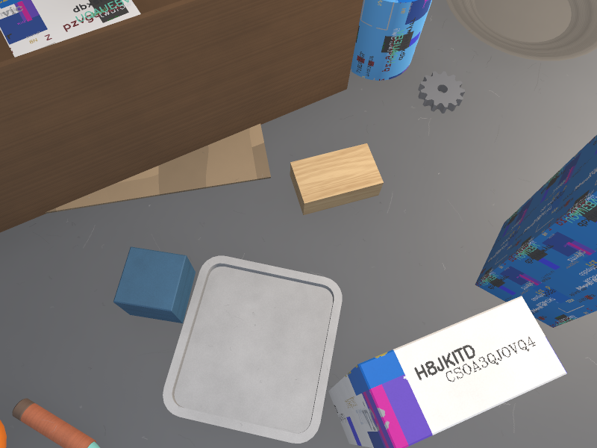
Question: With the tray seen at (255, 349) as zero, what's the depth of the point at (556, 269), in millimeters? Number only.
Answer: -56

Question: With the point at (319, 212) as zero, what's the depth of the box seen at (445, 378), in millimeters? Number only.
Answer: -221

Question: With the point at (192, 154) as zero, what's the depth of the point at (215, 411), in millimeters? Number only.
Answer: -92

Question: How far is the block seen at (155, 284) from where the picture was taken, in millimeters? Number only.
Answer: 375

